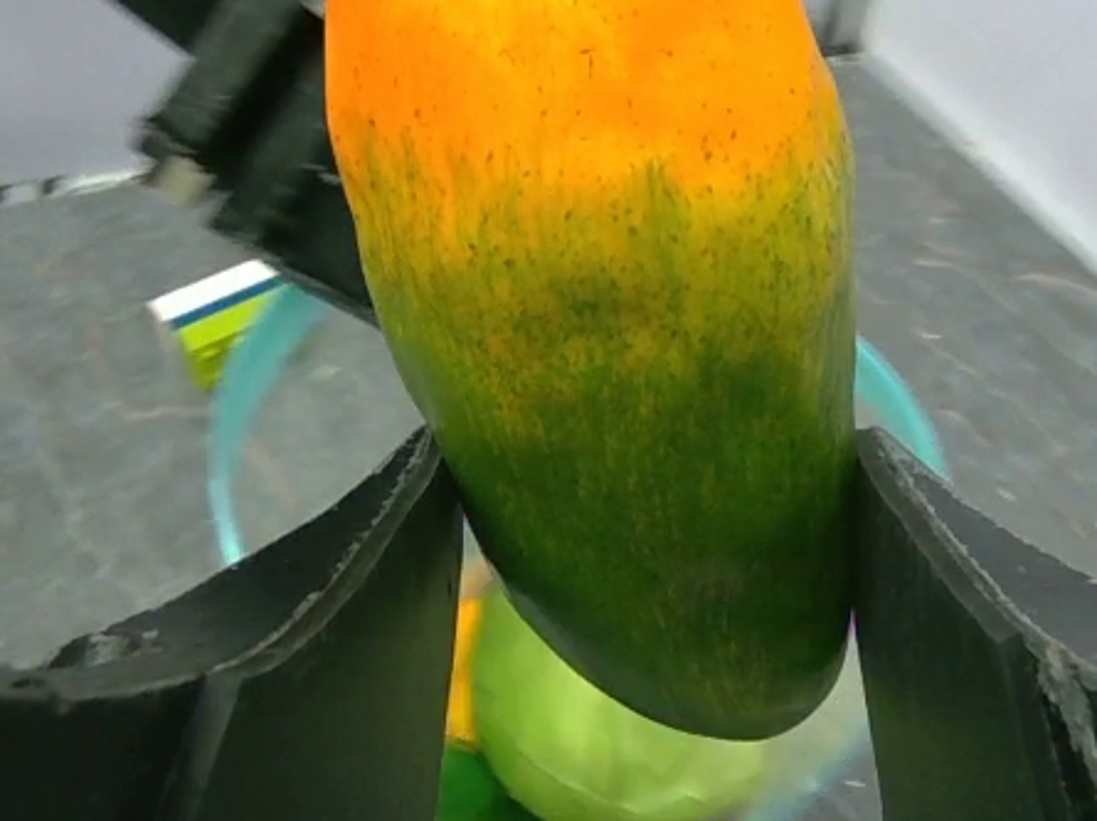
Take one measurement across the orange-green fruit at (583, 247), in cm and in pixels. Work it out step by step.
Physical size ≈ 5.1 cm
Edge pixels: (372, 300), (850, 180)
Size in pixels = √((850 - 372)² + (300 - 180)²) = 493 px
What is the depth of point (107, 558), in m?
0.485
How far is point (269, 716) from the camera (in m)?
0.071
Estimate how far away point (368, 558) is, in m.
0.096
